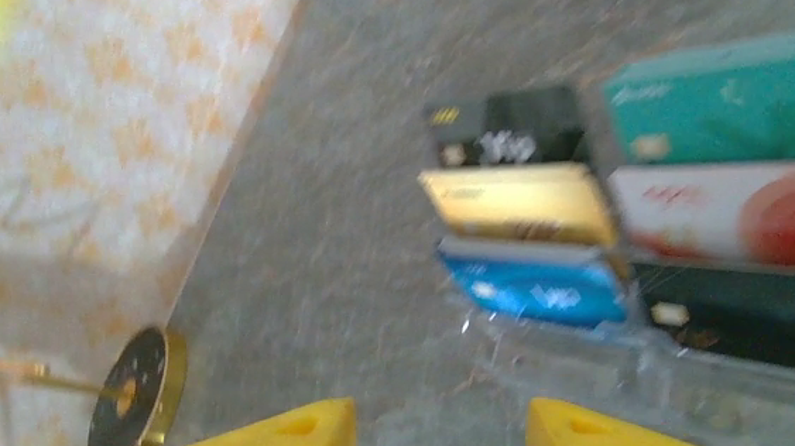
**Going by the photo, to move the black card near (513, 126) to where the teal card near (746, 95) is, would you go right or left? Return JSON.**
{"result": "right"}

**Destination is the teal card near (746, 95). Moving the blue card near (534, 285) there: closer to the camera or farther from the camera? Return JSON.**
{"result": "closer"}

**Horizontal position check: is the gold card near (520, 201) right or left of the teal card near (746, 95) in the image? Return JSON.**
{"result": "left"}

**In the image, to move the teal card near (746, 95) to the blue card near (534, 285), is the direction down or up? Return JSON.**
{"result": "down"}

**State whether the teal card near (746, 95) lies to the right or left of the blue card near (534, 285) as seen in the image. Return JSON.**
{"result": "right"}

